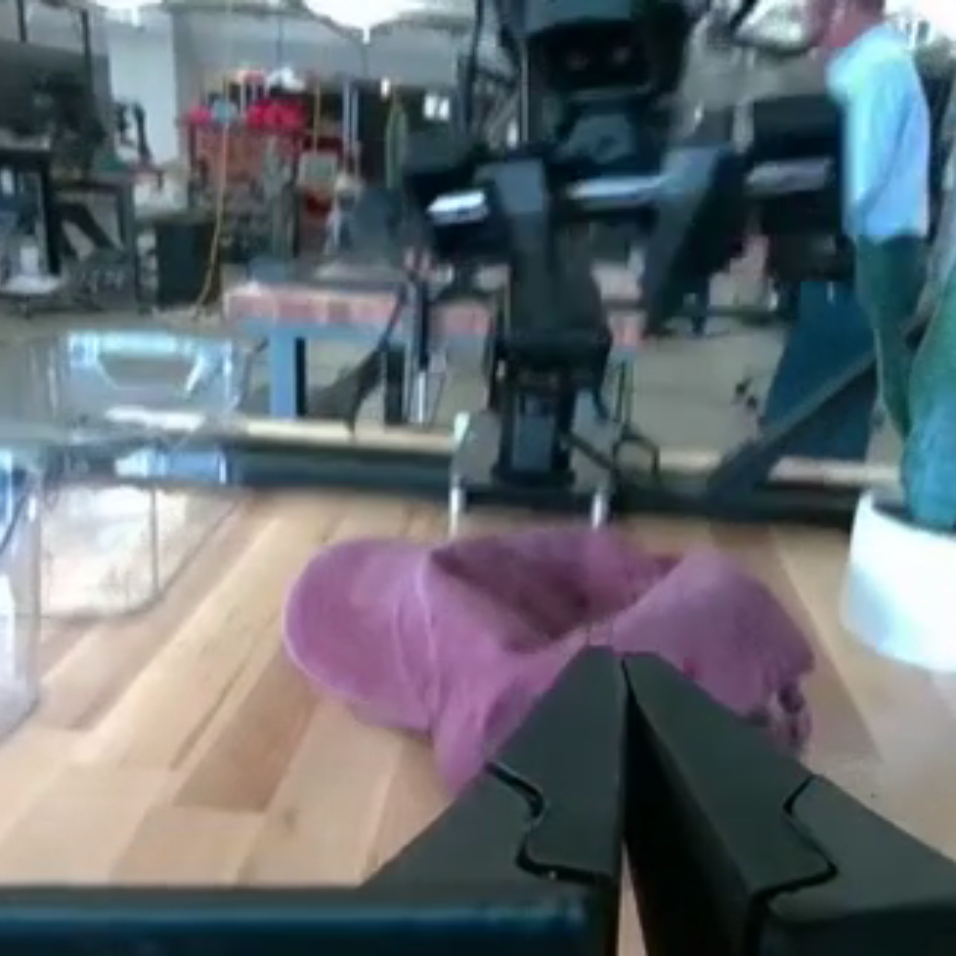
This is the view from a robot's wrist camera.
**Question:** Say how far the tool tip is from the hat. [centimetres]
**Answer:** 30.3 centimeters

